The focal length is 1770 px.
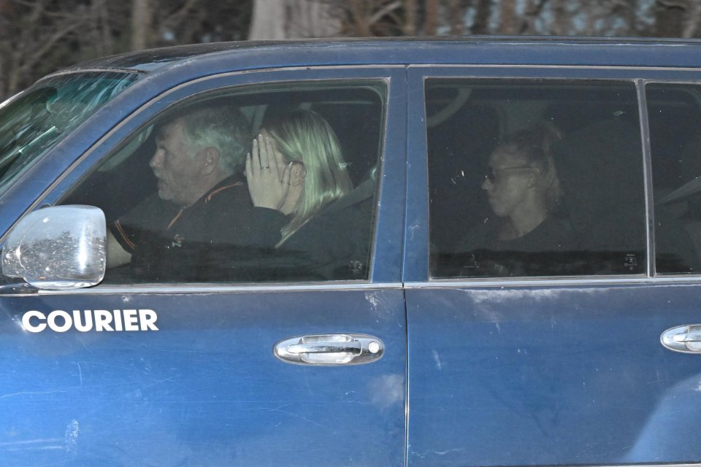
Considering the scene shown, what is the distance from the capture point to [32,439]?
4.68 metres

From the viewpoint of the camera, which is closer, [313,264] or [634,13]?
[313,264]

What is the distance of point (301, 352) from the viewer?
4.92 meters

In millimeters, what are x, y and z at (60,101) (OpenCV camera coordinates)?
(-956, -434, 5844)

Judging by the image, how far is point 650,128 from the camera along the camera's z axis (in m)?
5.48

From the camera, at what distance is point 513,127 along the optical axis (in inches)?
212

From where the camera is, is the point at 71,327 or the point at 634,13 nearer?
the point at 71,327

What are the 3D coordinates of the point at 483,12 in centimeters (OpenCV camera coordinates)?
(103, -173, 1383)

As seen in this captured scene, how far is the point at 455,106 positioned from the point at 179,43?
9.62 metres

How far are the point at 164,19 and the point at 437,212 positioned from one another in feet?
32.0

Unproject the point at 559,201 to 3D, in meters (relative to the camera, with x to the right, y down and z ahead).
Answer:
(0.63, -0.10, 5.37)

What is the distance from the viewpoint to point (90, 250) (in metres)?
4.65

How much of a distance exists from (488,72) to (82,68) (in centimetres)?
166

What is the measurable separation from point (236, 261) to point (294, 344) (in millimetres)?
315

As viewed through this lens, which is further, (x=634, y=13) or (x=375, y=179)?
(x=634, y=13)

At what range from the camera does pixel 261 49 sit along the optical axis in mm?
5324

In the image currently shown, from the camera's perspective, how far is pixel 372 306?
5.00 meters

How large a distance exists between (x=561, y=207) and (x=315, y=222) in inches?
29.8

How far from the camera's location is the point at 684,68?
5535 mm

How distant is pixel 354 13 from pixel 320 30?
29.4 inches

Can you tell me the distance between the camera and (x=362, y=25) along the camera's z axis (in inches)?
507
